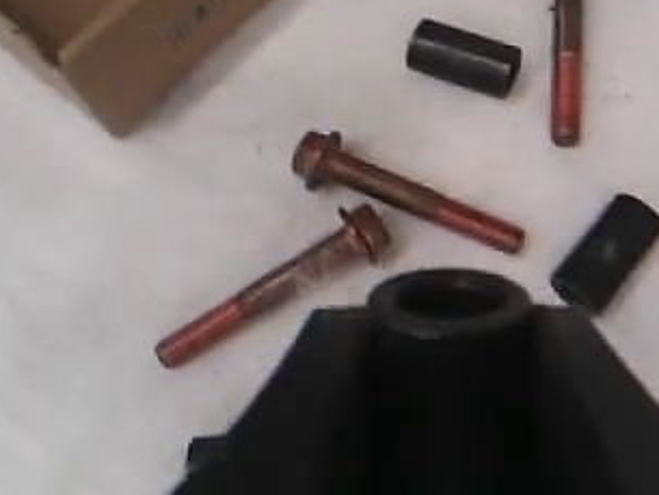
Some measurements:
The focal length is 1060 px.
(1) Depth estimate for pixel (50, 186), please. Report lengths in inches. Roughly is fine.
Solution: Somewhere near 13 in.
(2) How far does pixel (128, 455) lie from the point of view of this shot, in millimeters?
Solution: 312 mm from the camera.
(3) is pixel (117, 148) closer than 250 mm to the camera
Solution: no
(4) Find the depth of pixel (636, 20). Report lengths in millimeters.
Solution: Roughly 330 mm from the viewpoint.
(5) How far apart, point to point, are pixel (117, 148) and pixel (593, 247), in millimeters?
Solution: That's roughly 151 mm.
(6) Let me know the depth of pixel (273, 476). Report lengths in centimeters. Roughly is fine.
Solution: I'd estimate 9 cm.
